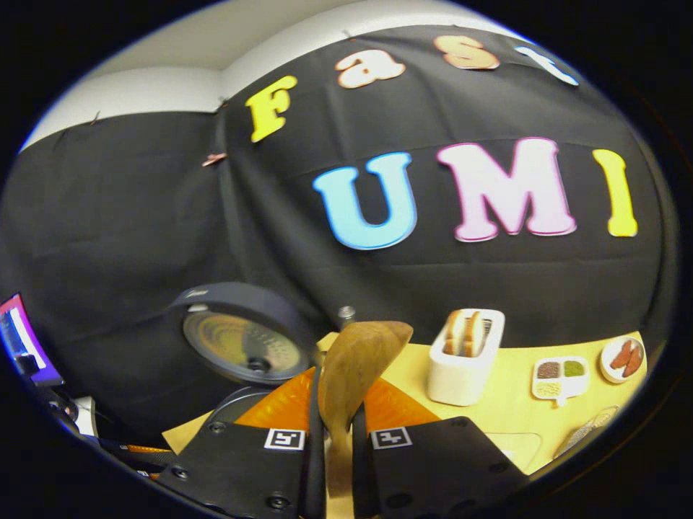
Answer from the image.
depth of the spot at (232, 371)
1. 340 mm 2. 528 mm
1. 340 mm
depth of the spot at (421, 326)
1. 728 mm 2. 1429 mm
1. 728 mm
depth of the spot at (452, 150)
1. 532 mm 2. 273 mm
1. 532 mm
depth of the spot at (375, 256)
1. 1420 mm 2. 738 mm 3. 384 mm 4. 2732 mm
2. 738 mm
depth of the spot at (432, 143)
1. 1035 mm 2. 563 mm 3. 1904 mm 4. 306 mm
2. 563 mm
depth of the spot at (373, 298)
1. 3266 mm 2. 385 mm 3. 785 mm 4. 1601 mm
3. 785 mm
